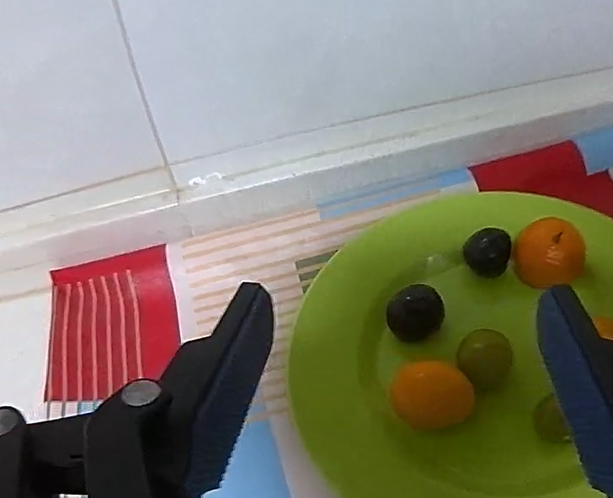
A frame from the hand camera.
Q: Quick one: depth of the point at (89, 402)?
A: About 26.4 cm.
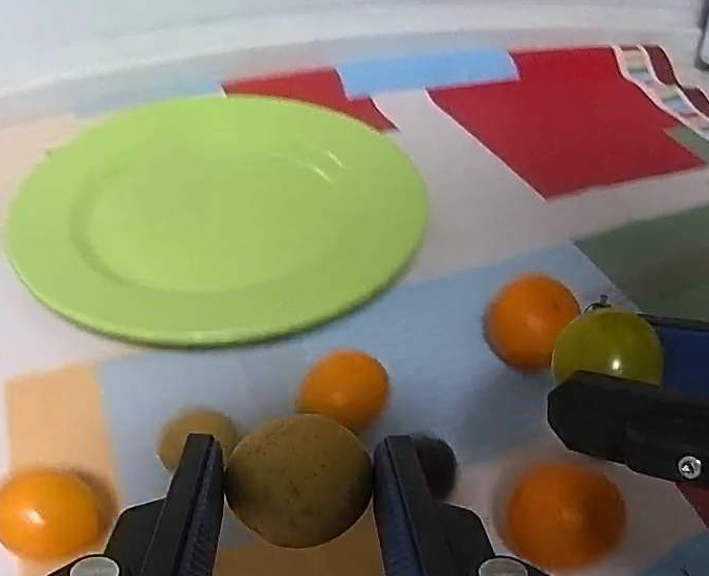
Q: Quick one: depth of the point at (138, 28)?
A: About 39.7 cm.
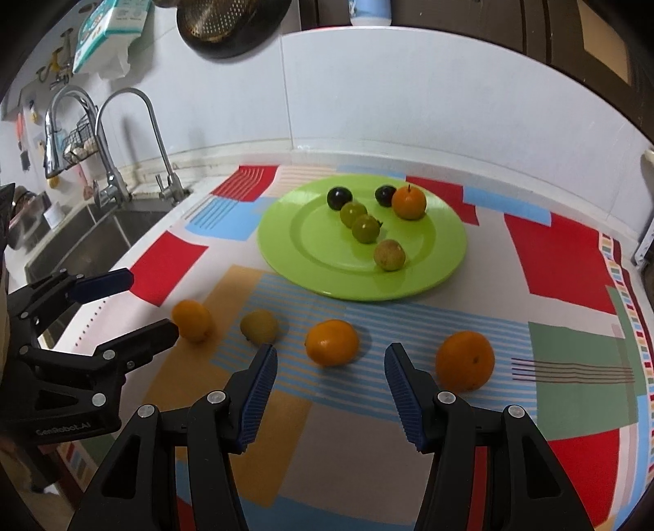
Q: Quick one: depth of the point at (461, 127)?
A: About 26.7 cm.
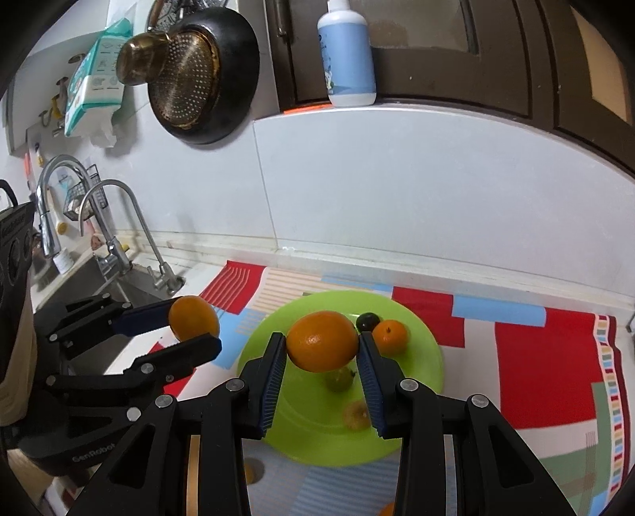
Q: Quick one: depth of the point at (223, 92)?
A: About 21.6 cm.
